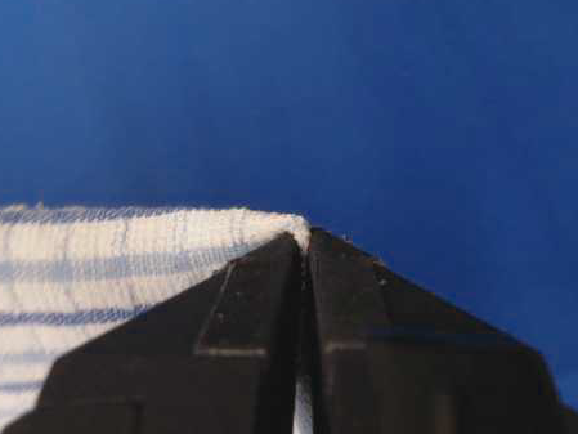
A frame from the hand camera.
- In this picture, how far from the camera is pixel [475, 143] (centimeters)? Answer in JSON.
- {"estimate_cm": 37.9}
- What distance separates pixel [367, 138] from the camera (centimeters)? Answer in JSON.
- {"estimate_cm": 37.7}
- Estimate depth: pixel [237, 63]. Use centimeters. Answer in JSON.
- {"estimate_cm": 39.3}
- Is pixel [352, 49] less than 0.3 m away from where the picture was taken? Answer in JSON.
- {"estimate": false}
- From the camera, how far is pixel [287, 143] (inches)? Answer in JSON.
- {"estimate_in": 14.7}
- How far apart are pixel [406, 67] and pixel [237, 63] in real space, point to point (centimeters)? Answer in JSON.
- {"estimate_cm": 8.0}
